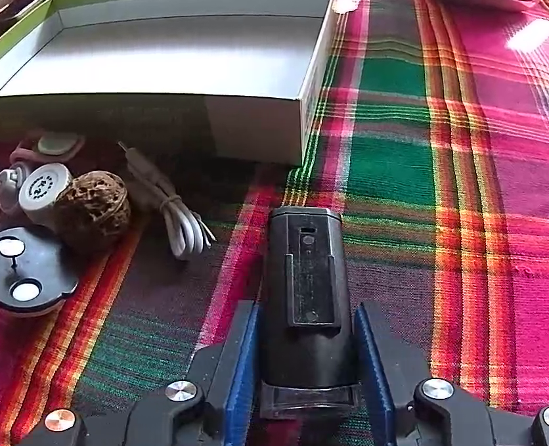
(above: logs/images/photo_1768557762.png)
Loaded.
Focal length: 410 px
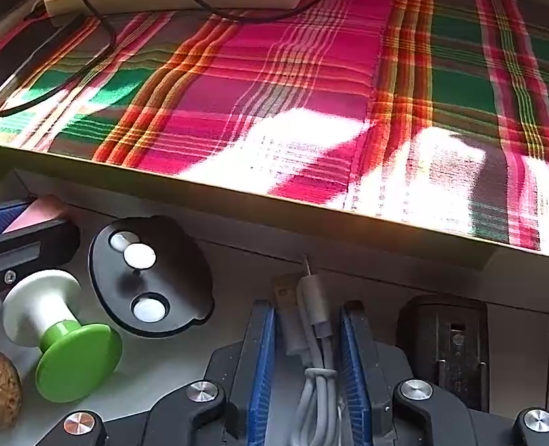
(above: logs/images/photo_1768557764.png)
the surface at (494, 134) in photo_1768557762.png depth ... 17.4 centimeters
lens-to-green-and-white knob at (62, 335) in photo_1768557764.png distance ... 10.8 centimeters
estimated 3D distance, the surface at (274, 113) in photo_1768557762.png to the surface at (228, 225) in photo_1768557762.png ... 4.6 centimeters
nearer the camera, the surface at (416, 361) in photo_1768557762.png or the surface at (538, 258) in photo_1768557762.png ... the surface at (416, 361) in photo_1768557762.png
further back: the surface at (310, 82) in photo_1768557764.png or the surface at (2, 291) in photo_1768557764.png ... the surface at (310, 82) in photo_1768557764.png
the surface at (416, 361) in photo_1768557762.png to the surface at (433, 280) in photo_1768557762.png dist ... 5.3 centimeters
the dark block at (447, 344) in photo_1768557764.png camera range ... 10.0 centimeters
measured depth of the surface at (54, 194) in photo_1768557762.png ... 14.8 centimeters
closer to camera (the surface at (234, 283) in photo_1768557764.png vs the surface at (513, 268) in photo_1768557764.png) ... the surface at (513, 268) in photo_1768557764.png
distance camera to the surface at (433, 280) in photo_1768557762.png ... 13.4 centimeters
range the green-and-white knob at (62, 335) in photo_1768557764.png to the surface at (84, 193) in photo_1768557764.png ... 6.6 centimeters
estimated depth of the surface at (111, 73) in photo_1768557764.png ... 23.7 centimeters
